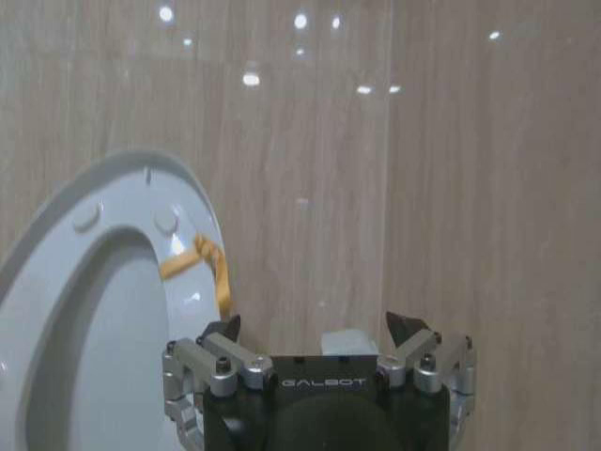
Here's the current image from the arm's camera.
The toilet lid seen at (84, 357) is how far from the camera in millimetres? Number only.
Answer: 457
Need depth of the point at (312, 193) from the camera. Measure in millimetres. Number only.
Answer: 712
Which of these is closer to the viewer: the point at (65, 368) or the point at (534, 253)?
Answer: point at (534, 253)
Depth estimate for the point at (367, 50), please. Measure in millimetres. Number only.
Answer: 715
